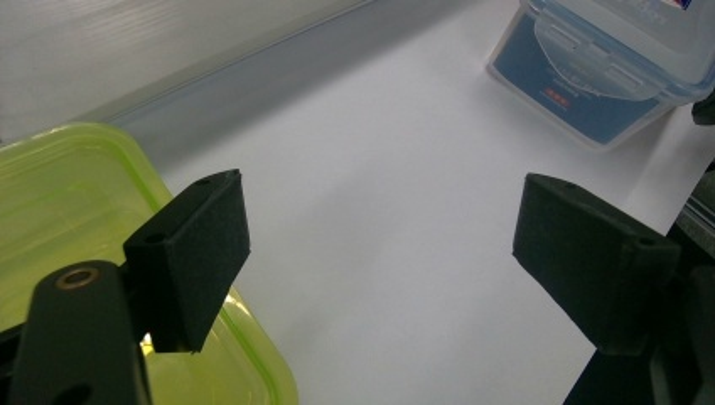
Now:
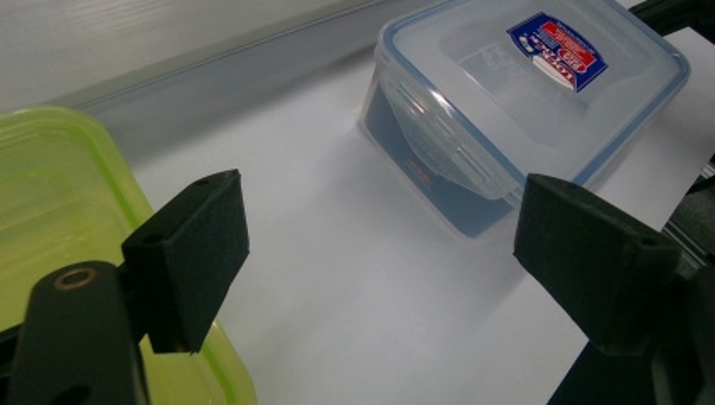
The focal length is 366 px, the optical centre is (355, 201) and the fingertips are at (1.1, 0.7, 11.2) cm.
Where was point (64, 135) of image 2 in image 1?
[97, 149]
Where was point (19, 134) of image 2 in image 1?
[57, 150]
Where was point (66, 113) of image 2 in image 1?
[95, 128]
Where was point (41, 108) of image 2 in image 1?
[73, 125]
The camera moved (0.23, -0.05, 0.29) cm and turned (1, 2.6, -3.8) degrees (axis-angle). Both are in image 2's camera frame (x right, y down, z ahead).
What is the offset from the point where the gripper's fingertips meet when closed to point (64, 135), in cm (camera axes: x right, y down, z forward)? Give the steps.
Match in image 1: (97, 149)
Lens distortion: small
Without the rotation = (97, 149) rotated by (-1, -2.6, 3.8) degrees = (76, 136)
Shift in x = 76 − 64 = 12 px
Pixels from centre = 76 − 355 = -279 px
Depth = (focal length × move right − pixels from centre × move ahead) / shift = (366 × 0.23 − (-279) × 0.29) / 12 = (84.18 − (-80.91)) / 12 = 165.09 / 12 = 13.8 cm
Right of the camera = (x − centre x) × depth / focal length = (64 − 355) × 13.8 / 366 = -11.0 cm
Down from the camera = (y − centre y) × depth / focal length = (135 − 201) × 13.8 / 366 = -2.5 cm
Offset = (right, down, depth) − fingertips = (-11.0, -2.5, 13.8) − (1.1, 0.7, 11.2) = (-12.1, -3.2, 2.6) cm
Between the fingers? no
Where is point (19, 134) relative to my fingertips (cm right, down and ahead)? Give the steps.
Match in image 1: (57, 150)
Lens distortion: small
Without the rotation = (57, 150) rotated by (-1, -2.6, 3.8) degrees = (33, 134)
Shift in x = 33 − 19 = 14 px
Pixels from centre = 33 − 355 = -322 px
Depth = (focal length × move right − pixels from centre × move ahead) / shift = (366 × 0.23 − (-322) × 0.29) / 14 = (84.18 − (-93.38)) / 14 = 177.56 / 14 = 12.7 cm
Right of the camera ≈ -11.8 cm
Down from the camera ≈ -2.4 cm
Offset = (right, down, depth) − fingertips = (-11.8, -2.4, 12.7) − (1.1, 0.7, 11.2) = (-12.9, -3.1, 1.5) cm
Between the fingers? no
